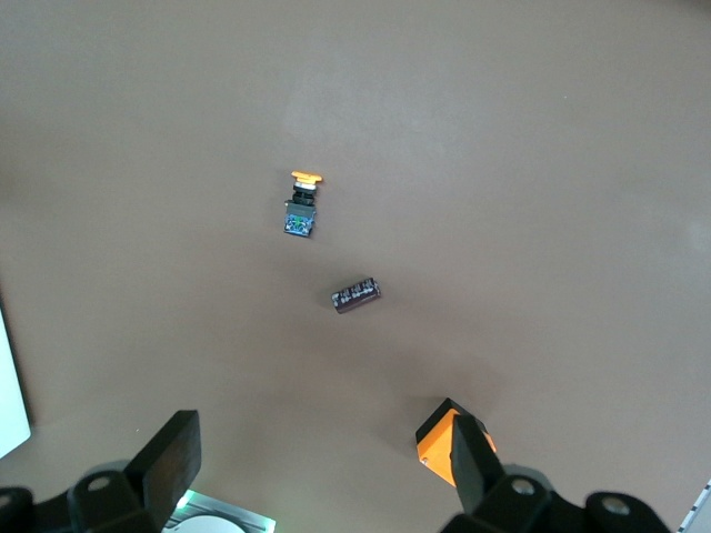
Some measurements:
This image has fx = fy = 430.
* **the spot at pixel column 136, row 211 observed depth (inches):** 23
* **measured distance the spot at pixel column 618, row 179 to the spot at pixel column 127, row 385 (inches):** 29
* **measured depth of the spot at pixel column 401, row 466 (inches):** 25
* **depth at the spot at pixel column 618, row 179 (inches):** 22
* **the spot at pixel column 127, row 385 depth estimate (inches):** 25
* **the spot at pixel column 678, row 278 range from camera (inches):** 23
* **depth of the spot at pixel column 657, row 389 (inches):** 24
